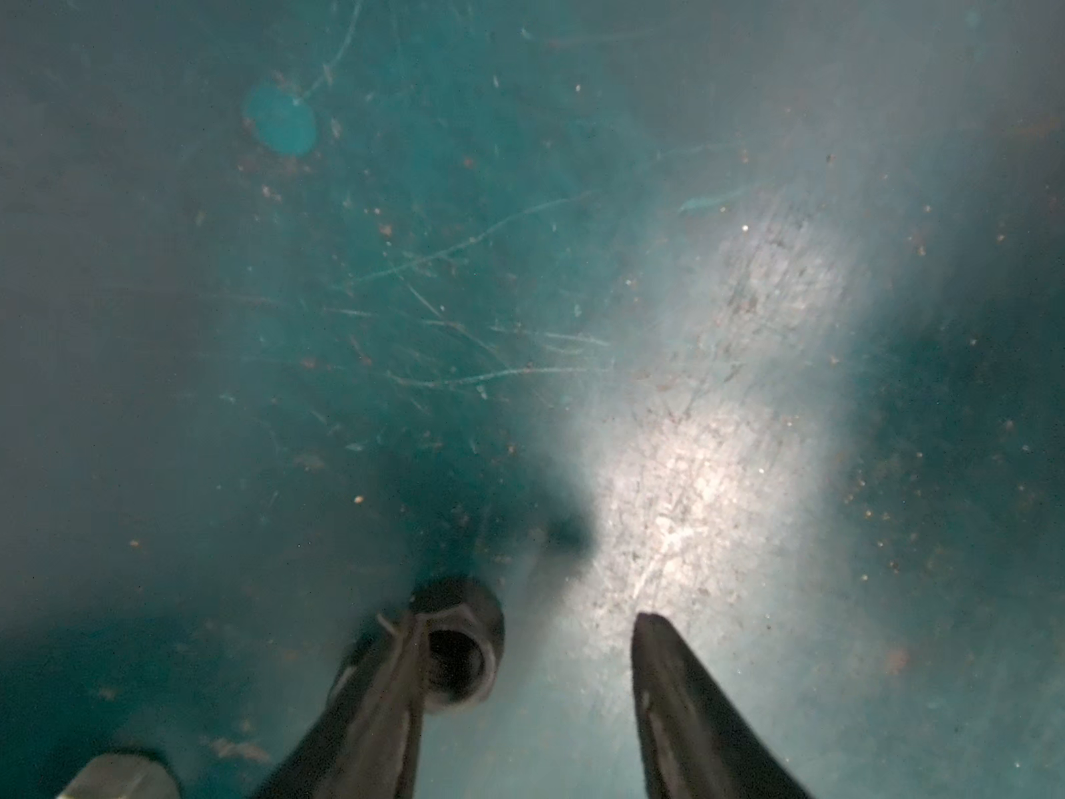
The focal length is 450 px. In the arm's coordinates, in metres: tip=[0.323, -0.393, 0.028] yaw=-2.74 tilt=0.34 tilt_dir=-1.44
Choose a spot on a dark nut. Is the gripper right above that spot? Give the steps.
Dark nut: pixel (460, 650)
Spot straight below the gripper: (526, 599)
Error right in the picture ≈ -0.016 m
Error up in the picture ≈ -0.009 m
Picture right, in the arm's axes = (cos(yaw), sin(yaw)) = (cos(-2.74), sin(-2.74)) = (-0.920, -0.391)
Picture up, in the arm's axes = (-sin(yaw), cos(yaw)) = (0.391, -0.920)
Move = error right × picture right + error up × picture up = -0.016 × (-0.920, -0.391) + (-0.009) × (0.391, -0.920) = (0.011, 0.015) m
New position = tip + move = (0.323, -0.393) + (0.011, 0.015) = (0.334, -0.378) m
Distance to move = √(0.011² + 0.015²) = 0.019 m
Lined up (within 0.02 m)? 0.019 < 0.02, so yes
